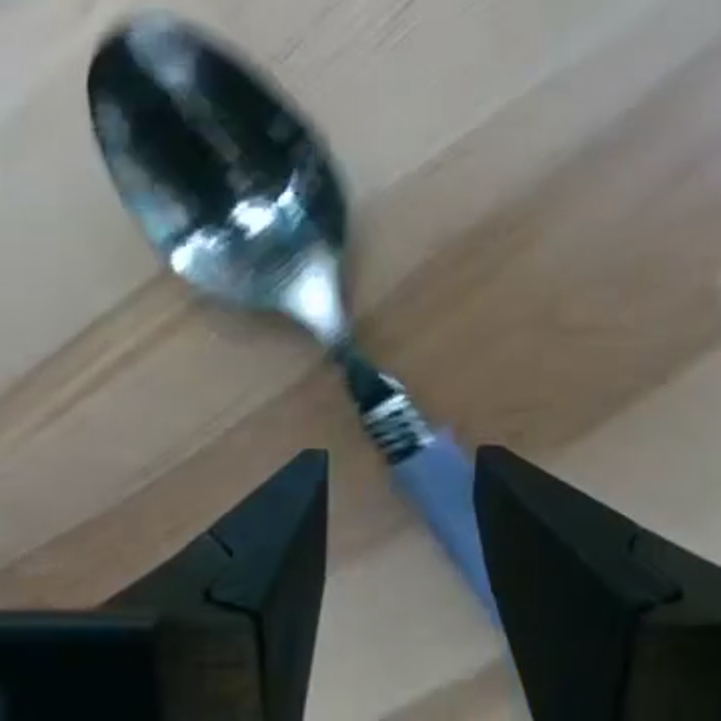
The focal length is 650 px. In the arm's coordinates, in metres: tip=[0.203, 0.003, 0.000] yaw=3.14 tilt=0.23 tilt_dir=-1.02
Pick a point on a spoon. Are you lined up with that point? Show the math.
Spoon: at (223, 171)
Going straight down, the gripper lands at: (413, 458)
Gap right in the picture: about -0.032 m
Gap up in the picture: about 0.052 m
Picture right, in the arm's axes = (cos(yaw), sin(yaw)) = (cos(3.14), sin(3.14)) = (-1.000, 0.002)
Picture up, in the arm's axes = (-sin(yaw), cos(yaw)) = (-0.002, -1.000)
Move = gap right * picture right + gap up * picture up = -0.032 * (-1.000, 0.002) + 0.052 * (-0.002, -1.000) = (0.032, -0.052) m
Target = tip + move = (0.203, 0.003) + (0.032, -0.052) = (0.235, -0.049) m
Length of the move = sqrt(0.032^2 + (-0.052)^2) = 0.061 m
Lined up (within 0.02 m)? 0.061 >= 0.02, so no
